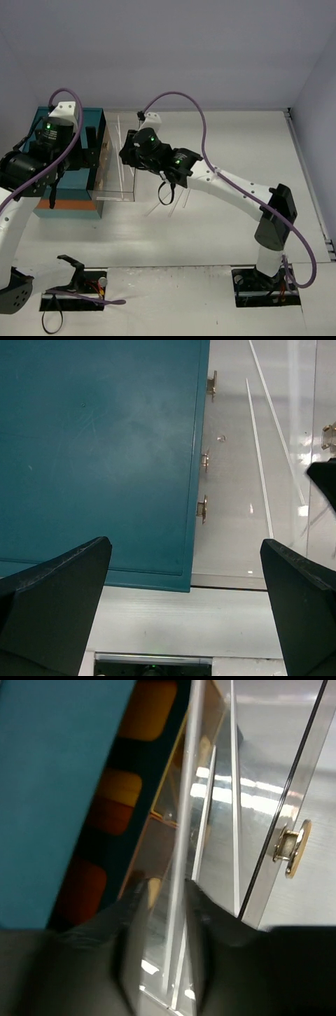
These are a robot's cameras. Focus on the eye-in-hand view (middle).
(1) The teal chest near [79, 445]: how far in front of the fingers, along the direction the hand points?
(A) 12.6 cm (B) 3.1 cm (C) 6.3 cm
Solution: A
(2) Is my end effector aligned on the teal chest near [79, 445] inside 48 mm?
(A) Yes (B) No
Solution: B
